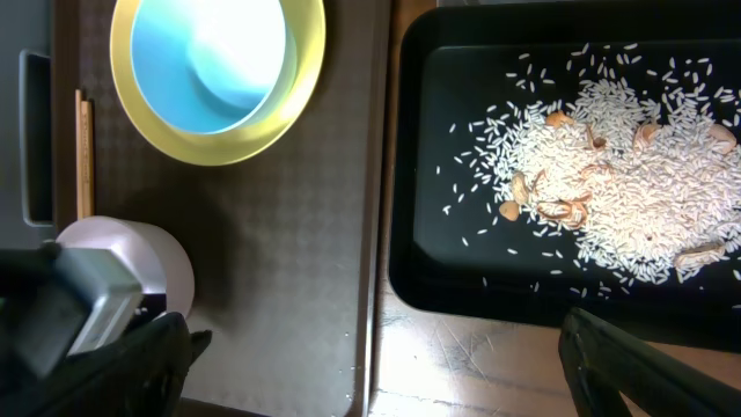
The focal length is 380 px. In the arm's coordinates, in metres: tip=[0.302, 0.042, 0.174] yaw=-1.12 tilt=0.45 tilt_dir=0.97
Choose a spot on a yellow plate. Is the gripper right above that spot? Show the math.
Yellow plate: at (225, 148)
Spot straight below the gripper: (427, 245)
Offset right in the picture ≈ -0.158 m
Offset up in the picture ≈ 0.072 m
Picture right, in the arm's axes = (cos(yaw), sin(yaw)) = (cos(-1.12), sin(-1.12)) = (0.436, -0.900)
Picture up, in the arm's axes = (-sin(yaw), cos(yaw)) = (0.900, 0.436)
Move = offset right × picture right + offset up × picture up = -0.158 × (0.436, -0.900) + 0.072 × (0.900, 0.436) = (-0.004, 0.174) m
Target = tip + move = (0.302, 0.042) + (-0.004, 0.174) = (0.298, 0.216) m
Distance to move = √((-0.004)² + 0.174²) = 0.174 m
Lined up (within 0.02 m)? 0.174 ≥ 0.02, so no
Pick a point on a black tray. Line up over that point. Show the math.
Black tray: at (464, 45)
Spot straight below the gripper: (427, 245)
Offset right in the picture ≈ 0.024 m
Offset up in the picture ≈ 0.139 m
Picture right, in the arm's axes = (cos(yaw), sin(yaw)) = (cos(-1.12), sin(-1.12)) = (0.436, -0.900)
Picture up, in the arm's axes = (-sin(yaw), cos(yaw)) = (0.900, 0.436)
Move = offset right × picture right + offset up × picture up = 0.024 × (0.436, -0.900) + 0.139 × (0.900, 0.436) = (0.136, 0.039) m
Target = tip + move = (0.302, 0.042) + (0.136, 0.039) = (0.438, 0.081) m
Distance to move = √(0.136² + 0.039²) = 0.141 m
Already lined up (within 0.02 m)? 0.141 ≥ 0.02, so no
